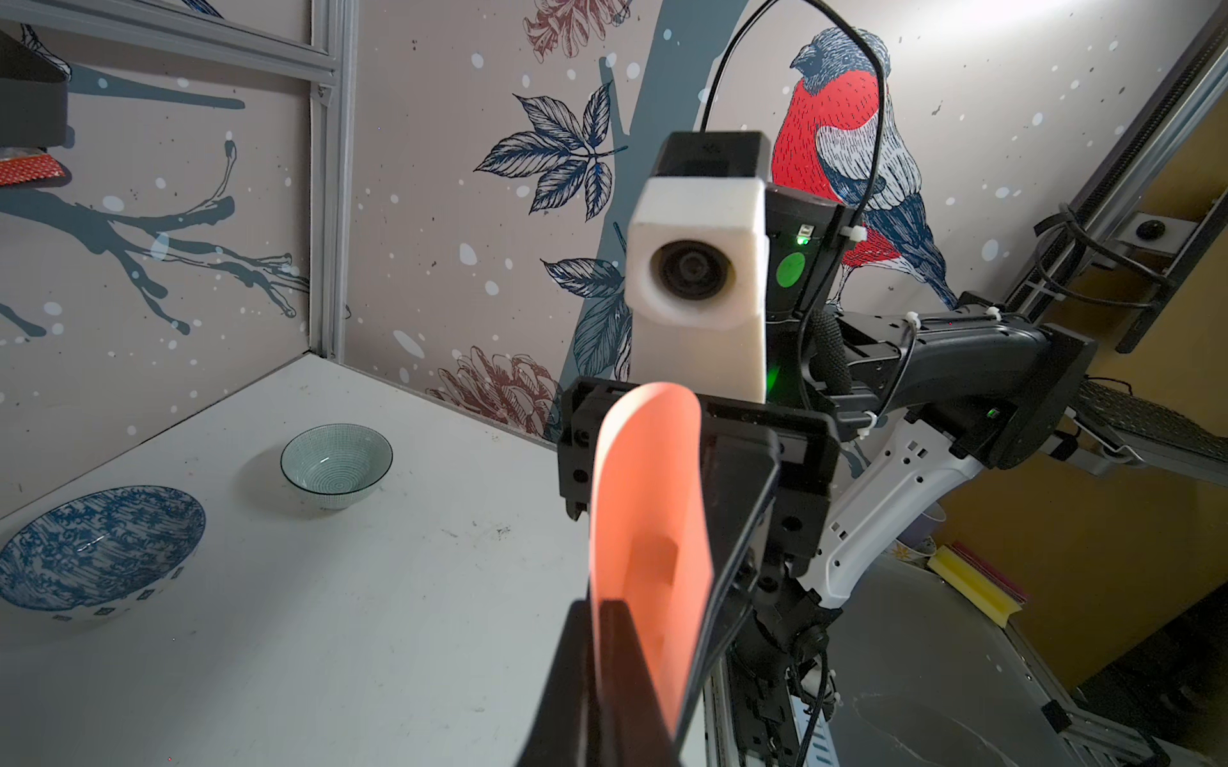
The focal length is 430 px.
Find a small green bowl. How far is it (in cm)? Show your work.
Position in the image: (334, 464)
Edges: (303, 432), (372, 488)
Size in the image = sqrt((372 - 303)^2 + (488 - 432)^2) = 89 px
Real size: about 10.3 cm
Distance = focal length * real size / size in the image = 430 * 10.3 / 89 = 49.8 cm
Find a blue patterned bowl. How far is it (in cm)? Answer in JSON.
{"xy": [99, 546], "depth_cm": 38.9}
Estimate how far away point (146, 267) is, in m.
0.500
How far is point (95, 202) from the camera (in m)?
0.435
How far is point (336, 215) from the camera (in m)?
0.690
